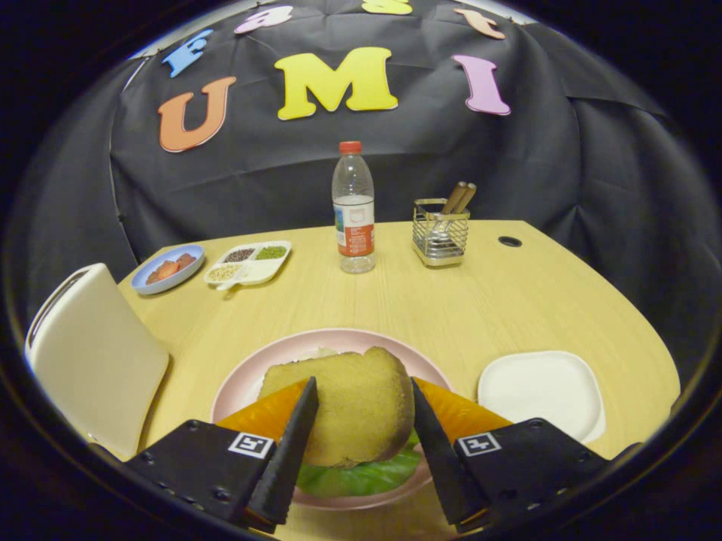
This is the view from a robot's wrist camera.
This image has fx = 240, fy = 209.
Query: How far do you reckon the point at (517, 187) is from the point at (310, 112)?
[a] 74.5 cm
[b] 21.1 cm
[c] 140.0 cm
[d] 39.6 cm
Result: [a] 74.5 cm
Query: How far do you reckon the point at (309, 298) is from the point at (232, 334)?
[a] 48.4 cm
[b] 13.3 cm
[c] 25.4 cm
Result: [b] 13.3 cm
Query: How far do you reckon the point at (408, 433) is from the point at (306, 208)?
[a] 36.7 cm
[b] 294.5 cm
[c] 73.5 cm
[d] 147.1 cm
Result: [c] 73.5 cm
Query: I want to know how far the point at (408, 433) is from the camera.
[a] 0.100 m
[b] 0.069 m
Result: [a] 0.100 m
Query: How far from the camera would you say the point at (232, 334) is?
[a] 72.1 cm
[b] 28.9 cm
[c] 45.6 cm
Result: [b] 28.9 cm
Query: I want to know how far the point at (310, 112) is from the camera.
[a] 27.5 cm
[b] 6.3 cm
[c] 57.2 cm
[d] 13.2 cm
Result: [c] 57.2 cm
